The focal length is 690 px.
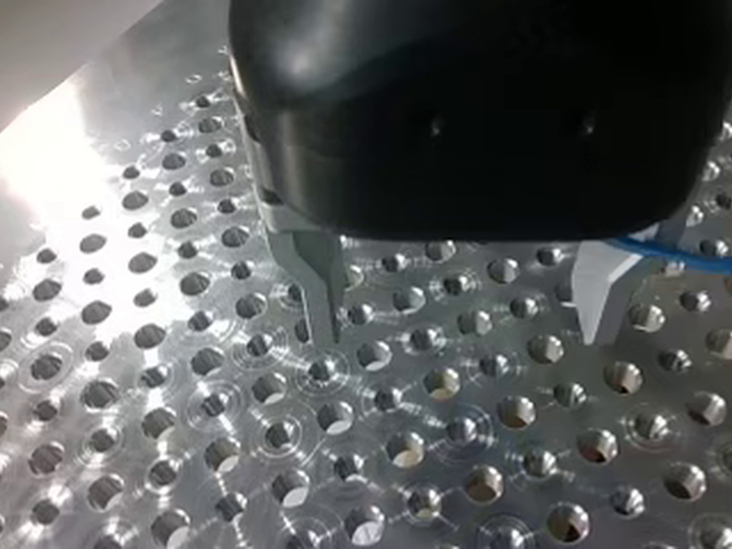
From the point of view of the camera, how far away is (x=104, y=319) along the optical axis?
20.5 centimetres

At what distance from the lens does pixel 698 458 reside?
155 millimetres

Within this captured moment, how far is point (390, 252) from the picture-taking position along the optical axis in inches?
8.08

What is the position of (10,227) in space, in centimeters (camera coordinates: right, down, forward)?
(-11.5, -1.5, 23.5)

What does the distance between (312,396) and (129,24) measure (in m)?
0.205

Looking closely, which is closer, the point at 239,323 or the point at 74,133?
the point at 239,323

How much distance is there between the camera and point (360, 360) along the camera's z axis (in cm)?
18.6

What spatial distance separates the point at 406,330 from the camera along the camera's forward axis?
0.616 ft

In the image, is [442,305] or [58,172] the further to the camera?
[58,172]

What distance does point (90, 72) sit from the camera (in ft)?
0.939

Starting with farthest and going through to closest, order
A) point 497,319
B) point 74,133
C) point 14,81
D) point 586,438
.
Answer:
point 14,81
point 74,133
point 497,319
point 586,438

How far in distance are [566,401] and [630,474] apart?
0.075 ft

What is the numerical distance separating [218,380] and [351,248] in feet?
0.179

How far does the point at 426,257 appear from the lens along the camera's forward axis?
0.203 metres

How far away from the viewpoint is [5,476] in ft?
0.583

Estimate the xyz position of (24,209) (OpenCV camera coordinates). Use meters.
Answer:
(-0.113, -0.021, 0.240)

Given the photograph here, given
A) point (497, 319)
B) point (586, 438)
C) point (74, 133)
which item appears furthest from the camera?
point (74, 133)

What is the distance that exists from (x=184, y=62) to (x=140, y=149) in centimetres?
5.0

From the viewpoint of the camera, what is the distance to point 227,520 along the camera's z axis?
16.2 centimetres

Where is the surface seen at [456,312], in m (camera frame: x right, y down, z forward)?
(0.025, 0.010, 0.189)

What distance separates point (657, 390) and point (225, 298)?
0.395 ft

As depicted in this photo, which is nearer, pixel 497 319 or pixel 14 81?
pixel 497 319
